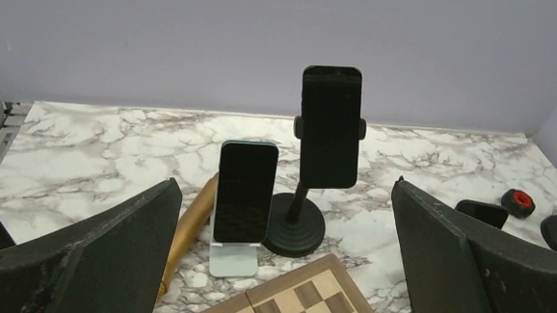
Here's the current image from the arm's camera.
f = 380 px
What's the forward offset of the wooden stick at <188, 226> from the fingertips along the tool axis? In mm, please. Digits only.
162
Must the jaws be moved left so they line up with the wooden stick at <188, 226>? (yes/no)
Yes
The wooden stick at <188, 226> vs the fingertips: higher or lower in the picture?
Lower
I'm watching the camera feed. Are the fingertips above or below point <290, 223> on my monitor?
Above
